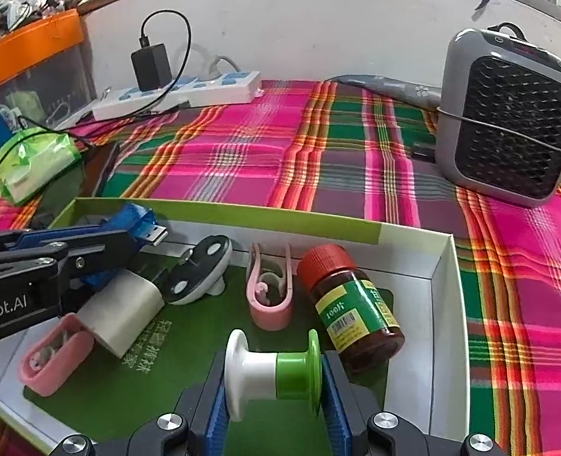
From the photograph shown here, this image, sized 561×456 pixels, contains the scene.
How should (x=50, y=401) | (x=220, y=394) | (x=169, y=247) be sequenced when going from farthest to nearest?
(x=169, y=247) > (x=50, y=401) > (x=220, y=394)

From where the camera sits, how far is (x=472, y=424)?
10.4cm

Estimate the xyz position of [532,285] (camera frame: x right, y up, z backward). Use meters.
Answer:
(0.161, -0.029, -0.157)

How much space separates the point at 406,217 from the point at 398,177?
0.045 metres

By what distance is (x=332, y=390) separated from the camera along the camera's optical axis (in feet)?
0.278

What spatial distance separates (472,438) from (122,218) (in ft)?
0.596

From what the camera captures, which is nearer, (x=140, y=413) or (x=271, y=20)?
(x=140, y=413)

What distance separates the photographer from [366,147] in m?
0.281

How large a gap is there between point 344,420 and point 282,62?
1.605 feet

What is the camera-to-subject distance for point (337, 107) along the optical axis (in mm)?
362

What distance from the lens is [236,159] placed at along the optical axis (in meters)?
0.268

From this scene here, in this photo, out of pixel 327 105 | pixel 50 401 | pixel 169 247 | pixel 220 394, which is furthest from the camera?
pixel 327 105

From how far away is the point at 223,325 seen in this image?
15.1 cm

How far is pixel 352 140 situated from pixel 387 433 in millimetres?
269

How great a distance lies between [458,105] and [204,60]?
1.391ft

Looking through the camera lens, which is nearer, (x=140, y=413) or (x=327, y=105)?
(x=140, y=413)

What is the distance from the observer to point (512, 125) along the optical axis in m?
0.178

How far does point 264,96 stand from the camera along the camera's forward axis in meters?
0.402

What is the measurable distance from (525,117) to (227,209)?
0.212 m

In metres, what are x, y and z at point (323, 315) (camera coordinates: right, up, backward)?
(0.017, -0.035, -0.126)

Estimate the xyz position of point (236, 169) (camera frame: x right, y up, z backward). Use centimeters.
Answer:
(-3.5, 4.8, -25.9)

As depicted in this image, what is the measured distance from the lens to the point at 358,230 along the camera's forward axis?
0.156 meters

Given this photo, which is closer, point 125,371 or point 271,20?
point 125,371
